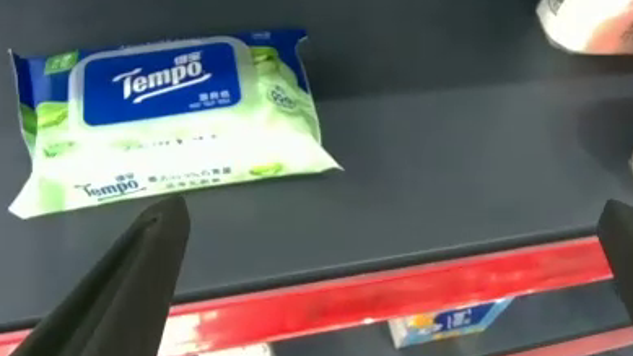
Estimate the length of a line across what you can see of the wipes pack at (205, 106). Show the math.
True span ≈ 17.8 cm
Opposite edges: (23, 135), (308, 90)
Span in pixels = √((308 − 23)² + (135 − 90)²) = 289 px
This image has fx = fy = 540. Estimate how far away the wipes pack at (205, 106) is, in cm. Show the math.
Distance from the camera = focal length × true span ÷ span in pixels = 540 × 17.8 ÷ 289 = 33.3 cm
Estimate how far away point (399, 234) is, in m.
0.345
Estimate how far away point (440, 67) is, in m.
0.419
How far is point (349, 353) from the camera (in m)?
0.719
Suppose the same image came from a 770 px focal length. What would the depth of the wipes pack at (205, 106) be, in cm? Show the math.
Distance from the camera = focal length × true span ÷ span in pixels = 770 × 17.8 ÷ 289 = 47.4 cm
